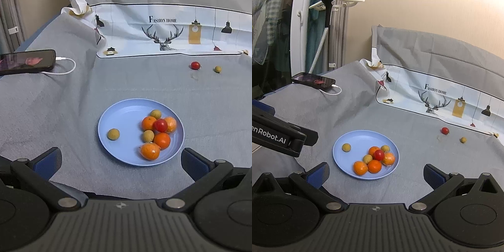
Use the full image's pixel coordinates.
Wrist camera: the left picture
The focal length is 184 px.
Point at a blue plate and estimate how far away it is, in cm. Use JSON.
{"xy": [125, 112], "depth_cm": 46.5}
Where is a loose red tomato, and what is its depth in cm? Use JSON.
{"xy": [195, 65], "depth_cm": 62.5}
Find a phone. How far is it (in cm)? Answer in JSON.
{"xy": [22, 62], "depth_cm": 34.2}
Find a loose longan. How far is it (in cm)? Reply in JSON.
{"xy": [217, 69], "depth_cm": 61.9}
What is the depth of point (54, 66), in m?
0.376
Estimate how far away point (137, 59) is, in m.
0.682
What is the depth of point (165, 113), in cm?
45.7
